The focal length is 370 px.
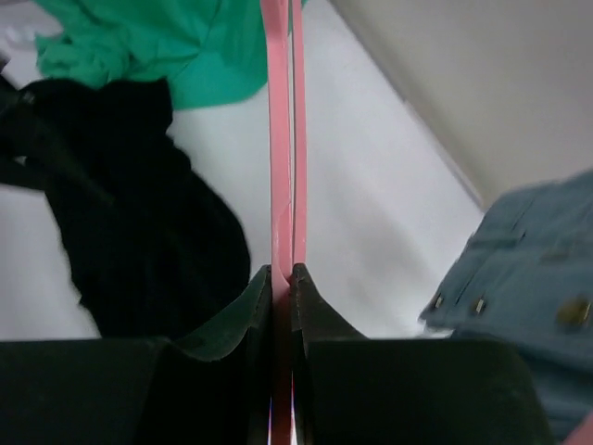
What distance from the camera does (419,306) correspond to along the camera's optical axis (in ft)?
1.786

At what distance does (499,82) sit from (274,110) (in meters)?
0.531

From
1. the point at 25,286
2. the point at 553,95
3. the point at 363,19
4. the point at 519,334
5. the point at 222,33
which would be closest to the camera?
the point at 519,334

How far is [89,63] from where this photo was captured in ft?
1.663

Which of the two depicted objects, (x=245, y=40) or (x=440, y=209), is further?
(x=440, y=209)

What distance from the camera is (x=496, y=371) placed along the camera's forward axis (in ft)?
0.105

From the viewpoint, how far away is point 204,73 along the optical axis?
58.7 cm

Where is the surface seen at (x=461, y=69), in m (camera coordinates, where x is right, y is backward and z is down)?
(0.261, -0.580, -0.248)

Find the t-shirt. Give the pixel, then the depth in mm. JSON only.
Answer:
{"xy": [140, 213], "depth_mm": 467}

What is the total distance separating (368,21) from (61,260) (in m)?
0.658

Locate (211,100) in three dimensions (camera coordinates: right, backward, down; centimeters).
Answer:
(-13.7, -57.9, -19.7)

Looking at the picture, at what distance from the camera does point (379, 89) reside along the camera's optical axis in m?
0.675

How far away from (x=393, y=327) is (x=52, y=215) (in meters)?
0.485

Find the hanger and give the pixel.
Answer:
(283, 139)

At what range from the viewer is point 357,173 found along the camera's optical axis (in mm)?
600

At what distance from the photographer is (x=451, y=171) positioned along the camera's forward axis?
2.125 feet

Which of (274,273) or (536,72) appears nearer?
(274,273)

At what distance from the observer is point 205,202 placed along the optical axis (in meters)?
0.495

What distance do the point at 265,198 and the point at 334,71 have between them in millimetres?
289
